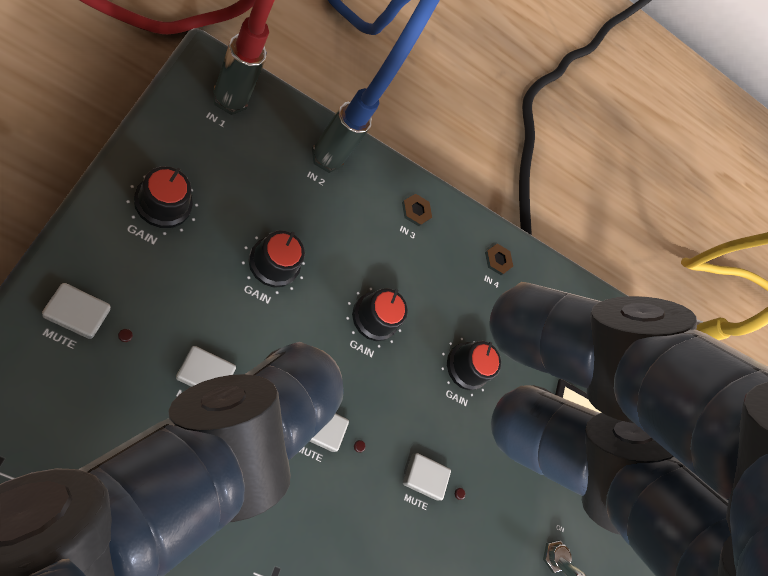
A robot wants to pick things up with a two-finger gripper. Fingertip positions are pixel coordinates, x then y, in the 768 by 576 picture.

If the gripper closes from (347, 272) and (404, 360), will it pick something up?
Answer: Yes

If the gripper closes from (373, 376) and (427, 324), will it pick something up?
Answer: No

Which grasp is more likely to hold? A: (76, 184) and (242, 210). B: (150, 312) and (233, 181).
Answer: A

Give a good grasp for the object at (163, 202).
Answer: [[102, 185], [220, 219]]

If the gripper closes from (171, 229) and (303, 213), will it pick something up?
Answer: No

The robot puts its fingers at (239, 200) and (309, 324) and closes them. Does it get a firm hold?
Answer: Yes

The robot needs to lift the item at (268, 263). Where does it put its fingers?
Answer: [[229, 229], [317, 296]]

